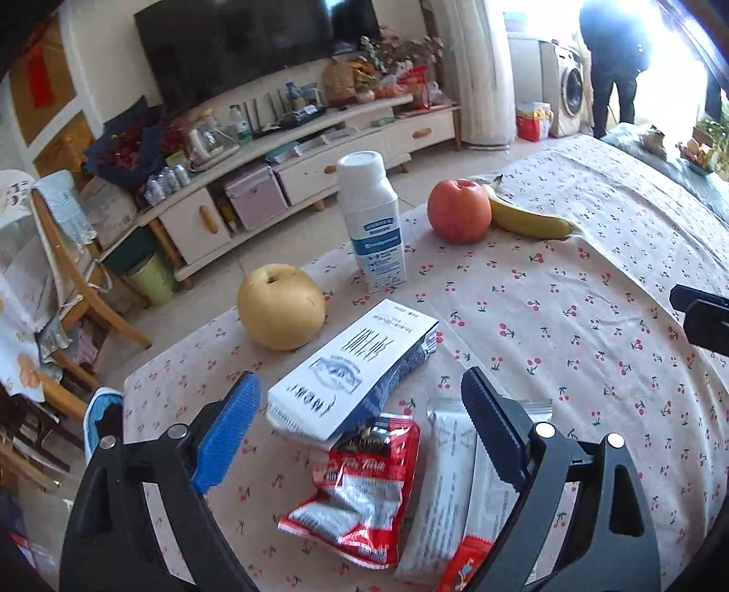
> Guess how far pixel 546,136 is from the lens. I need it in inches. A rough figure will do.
58 inches
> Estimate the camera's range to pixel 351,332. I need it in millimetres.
195 millimetres
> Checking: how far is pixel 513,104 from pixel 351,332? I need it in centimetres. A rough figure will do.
191 centimetres
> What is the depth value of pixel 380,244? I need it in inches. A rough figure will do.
10 inches
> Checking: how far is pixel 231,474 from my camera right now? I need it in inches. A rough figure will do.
7 inches
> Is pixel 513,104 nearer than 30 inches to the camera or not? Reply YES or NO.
NO
